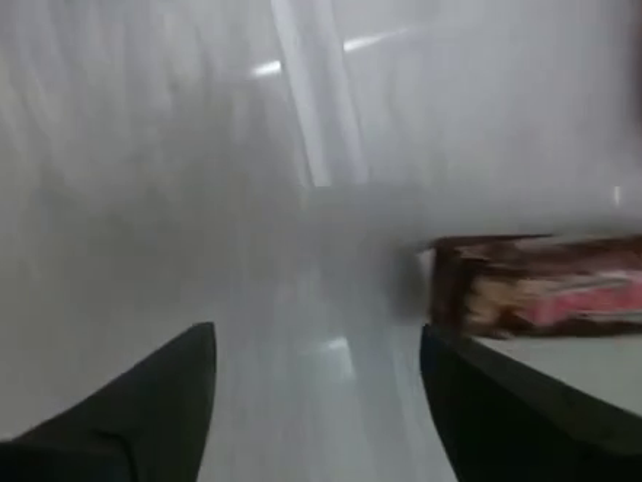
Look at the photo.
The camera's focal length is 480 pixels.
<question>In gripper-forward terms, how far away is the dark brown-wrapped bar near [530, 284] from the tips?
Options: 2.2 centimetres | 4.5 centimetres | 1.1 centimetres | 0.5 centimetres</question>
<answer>2.2 centimetres</answer>
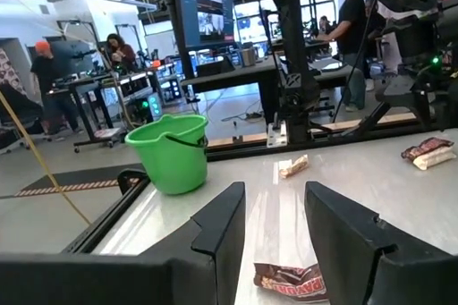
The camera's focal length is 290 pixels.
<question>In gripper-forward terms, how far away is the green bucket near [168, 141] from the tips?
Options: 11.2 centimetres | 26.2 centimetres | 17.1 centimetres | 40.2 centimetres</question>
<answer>40.2 centimetres</answer>
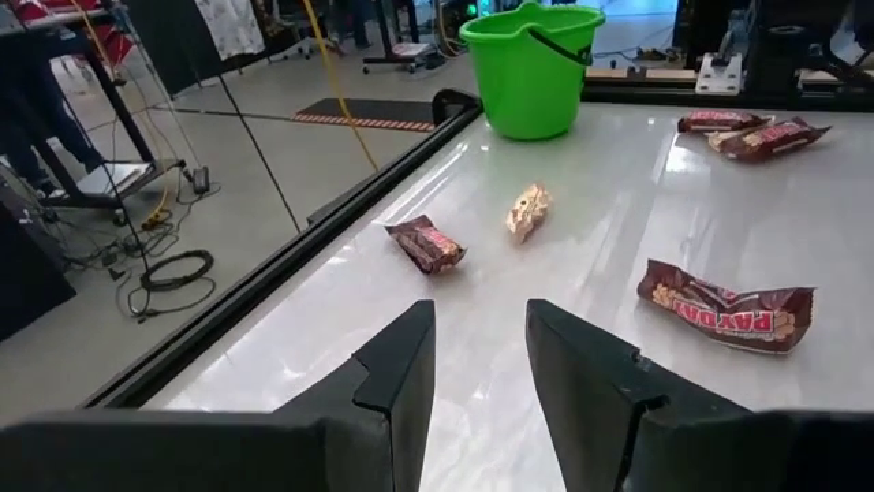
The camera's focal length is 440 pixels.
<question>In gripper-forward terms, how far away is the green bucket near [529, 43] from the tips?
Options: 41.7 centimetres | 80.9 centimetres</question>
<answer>41.7 centimetres</answer>
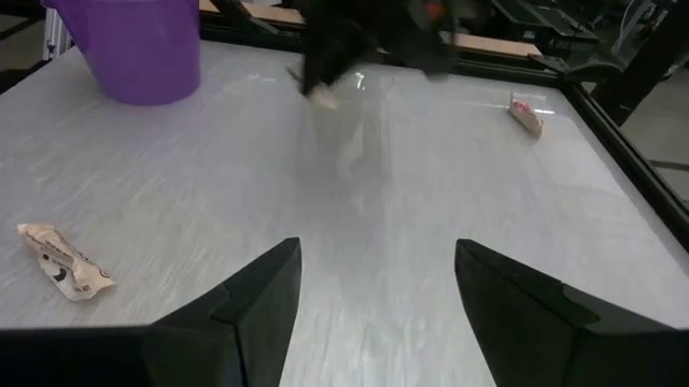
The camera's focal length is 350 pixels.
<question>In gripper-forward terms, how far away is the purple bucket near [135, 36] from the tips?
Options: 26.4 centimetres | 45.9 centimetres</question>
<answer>26.4 centimetres</answer>
